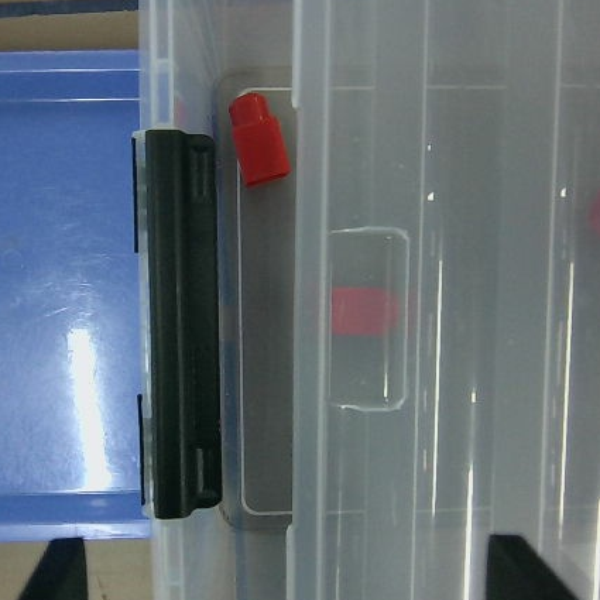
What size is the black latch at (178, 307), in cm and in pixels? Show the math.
True size ≈ 17.8 cm
Edge pixels: (175, 131), (182, 516)
Size in the image = √((182 − 175)² + (516 − 131)²) = 385 px
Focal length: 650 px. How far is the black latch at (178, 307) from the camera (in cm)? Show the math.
Distance = focal length × true size ÷ size in the image = 650 × 17.8 ÷ 385 = 30.1 cm
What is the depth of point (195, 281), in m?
0.30
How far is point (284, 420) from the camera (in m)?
0.48
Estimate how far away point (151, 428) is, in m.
0.31
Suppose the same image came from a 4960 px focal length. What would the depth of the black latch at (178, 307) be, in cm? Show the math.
Distance = focal length × true size ÷ size in the image = 4960 × 17.8 ÷ 385 = 229.3 cm
